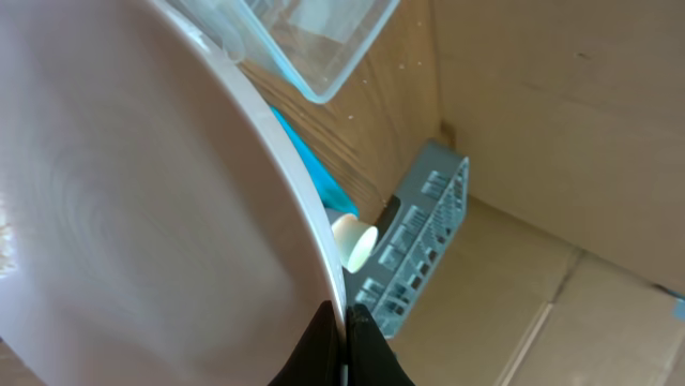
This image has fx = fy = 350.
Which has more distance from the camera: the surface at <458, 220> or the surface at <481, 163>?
the surface at <458, 220>

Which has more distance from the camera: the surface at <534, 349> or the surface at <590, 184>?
the surface at <534, 349>

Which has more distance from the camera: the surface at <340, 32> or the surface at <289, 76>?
the surface at <340, 32>

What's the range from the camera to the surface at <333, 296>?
8.3 centimetres

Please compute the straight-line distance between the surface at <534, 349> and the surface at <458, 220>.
43.9 centimetres

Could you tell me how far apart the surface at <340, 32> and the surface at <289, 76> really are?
8.0 centimetres

